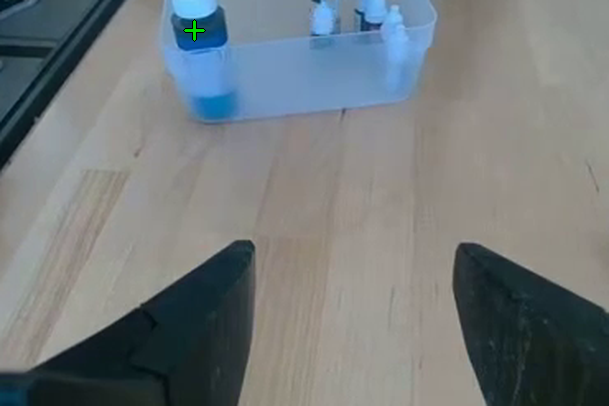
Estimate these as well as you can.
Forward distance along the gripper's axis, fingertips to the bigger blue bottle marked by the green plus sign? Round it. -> 0.25 m
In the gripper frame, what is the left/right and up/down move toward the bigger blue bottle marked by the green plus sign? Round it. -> left by 0.08 m, then up by 0.03 m
